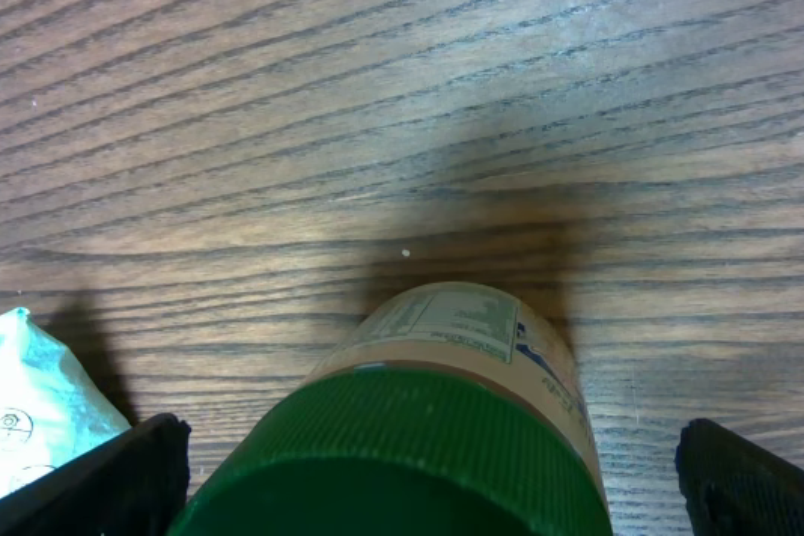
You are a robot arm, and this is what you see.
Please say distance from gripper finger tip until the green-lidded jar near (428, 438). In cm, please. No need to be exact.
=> 4 centimetres.
